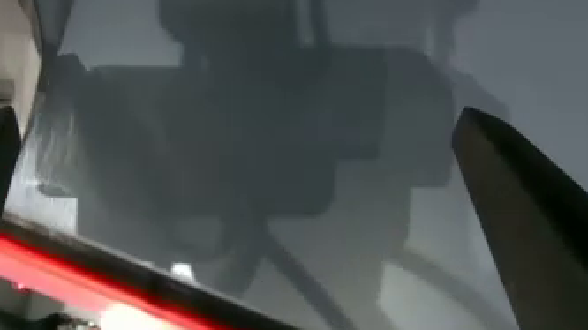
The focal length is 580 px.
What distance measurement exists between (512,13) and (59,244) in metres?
0.15

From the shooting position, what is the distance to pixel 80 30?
162 millimetres

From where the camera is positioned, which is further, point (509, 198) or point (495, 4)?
point (495, 4)

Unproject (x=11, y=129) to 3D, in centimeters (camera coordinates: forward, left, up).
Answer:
(11.6, 6.0, 0.7)

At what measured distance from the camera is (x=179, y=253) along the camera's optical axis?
17.2 centimetres

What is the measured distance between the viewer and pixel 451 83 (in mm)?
180

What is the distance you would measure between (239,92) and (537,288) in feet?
0.31

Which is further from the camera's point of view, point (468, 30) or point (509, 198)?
point (468, 30)

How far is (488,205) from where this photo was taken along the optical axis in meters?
0.12

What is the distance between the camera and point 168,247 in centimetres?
17.1

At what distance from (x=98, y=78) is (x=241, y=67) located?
0.04 metres

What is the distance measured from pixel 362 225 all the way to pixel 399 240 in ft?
0.04

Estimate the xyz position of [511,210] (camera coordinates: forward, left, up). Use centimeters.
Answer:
(11.3, -3.8, -0.8)

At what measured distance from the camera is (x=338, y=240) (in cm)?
17.9

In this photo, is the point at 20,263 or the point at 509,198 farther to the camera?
the point at 20,263

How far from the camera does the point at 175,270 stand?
173mm

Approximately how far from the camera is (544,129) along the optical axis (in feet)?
0.61

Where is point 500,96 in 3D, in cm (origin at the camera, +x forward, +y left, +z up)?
(18.2, -5.9, 2.0)

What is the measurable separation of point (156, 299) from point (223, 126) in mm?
56

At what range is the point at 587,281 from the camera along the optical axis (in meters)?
0.09

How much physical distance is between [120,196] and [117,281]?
2.6 centimetres
